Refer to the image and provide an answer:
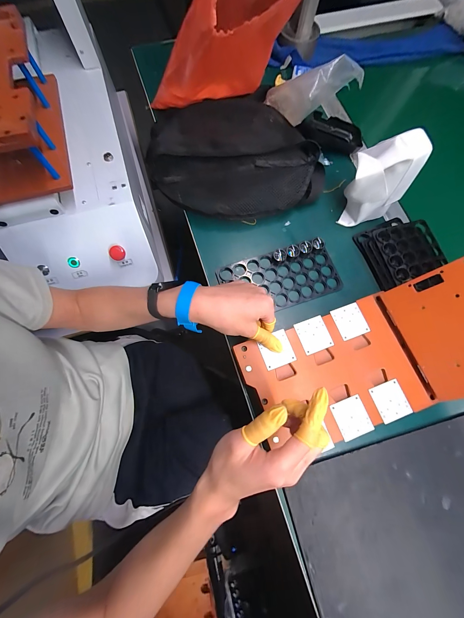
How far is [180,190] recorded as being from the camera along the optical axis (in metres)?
0.43

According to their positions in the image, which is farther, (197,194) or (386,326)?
(197,194)

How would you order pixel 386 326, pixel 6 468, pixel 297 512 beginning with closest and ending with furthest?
pixel 6 468 < pixel 297 512 < pixel 386 326

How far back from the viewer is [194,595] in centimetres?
65.3

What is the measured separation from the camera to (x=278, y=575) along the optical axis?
68.7 cm

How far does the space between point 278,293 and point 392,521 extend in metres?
0.34

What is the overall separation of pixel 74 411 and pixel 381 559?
1.613 feet

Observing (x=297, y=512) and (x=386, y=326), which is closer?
(x=297, y=512)

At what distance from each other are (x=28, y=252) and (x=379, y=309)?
2.051ft

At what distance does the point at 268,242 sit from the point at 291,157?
0.15 metres

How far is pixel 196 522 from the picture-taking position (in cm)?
24.9

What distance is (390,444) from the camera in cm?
34.3

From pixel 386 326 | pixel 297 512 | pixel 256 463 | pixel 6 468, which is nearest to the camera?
pixel 256 463

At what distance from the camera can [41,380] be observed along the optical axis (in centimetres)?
32.7

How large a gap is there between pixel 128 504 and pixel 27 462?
216 millimetres

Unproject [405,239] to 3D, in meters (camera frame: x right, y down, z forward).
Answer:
(0.294, -0.118, 0.411)

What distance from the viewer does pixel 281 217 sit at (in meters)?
0.43

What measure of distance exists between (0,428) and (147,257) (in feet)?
1.15

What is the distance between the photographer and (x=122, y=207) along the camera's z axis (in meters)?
0.46

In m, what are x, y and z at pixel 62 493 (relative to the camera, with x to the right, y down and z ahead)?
(-0.273, 0.299, 0.381)

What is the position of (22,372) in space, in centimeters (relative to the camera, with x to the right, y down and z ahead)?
(-25.8, 7.9, 29.3)

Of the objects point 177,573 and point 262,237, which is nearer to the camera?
point 177,573

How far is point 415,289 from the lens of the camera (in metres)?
0.33
